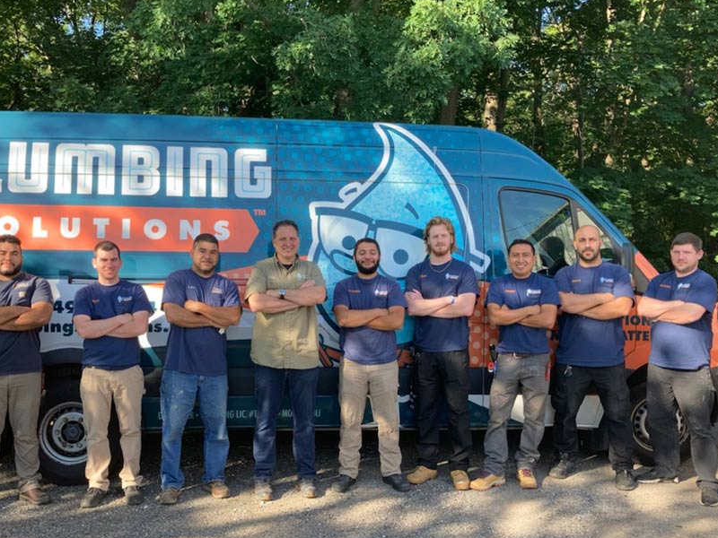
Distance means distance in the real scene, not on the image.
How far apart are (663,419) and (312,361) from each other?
2717mm

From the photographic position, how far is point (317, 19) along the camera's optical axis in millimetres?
9740

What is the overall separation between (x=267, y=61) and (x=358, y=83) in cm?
181

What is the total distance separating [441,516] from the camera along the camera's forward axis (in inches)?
185

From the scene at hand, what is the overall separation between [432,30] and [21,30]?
29.6ft

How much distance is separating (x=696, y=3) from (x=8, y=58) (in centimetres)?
1269

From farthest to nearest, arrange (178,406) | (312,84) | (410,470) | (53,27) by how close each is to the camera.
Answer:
(53,27), (312,84), (410,470), (178,406)

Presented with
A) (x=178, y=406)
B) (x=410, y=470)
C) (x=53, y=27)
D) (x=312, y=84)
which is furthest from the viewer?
(x=53, y=27)

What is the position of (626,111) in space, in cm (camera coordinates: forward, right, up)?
(1398, 533, 314)

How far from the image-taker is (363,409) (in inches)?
206

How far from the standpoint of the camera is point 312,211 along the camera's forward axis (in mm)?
5395

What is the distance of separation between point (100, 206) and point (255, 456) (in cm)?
221

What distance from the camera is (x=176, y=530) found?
436 centimetres

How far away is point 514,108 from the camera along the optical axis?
17.4 m

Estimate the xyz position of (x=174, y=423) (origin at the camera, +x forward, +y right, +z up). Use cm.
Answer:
(485, -132, -111)

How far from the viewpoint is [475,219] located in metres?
5.64

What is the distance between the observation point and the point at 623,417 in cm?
547

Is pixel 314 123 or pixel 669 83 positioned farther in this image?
pixel 669 83

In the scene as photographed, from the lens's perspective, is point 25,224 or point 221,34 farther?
point 221,34

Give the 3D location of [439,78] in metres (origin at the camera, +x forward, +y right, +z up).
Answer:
(10.06, 1.16, 2.77)

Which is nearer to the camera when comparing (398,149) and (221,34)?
(398,149)

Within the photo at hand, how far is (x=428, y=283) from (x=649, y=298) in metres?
1.69

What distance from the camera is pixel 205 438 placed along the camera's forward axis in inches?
198
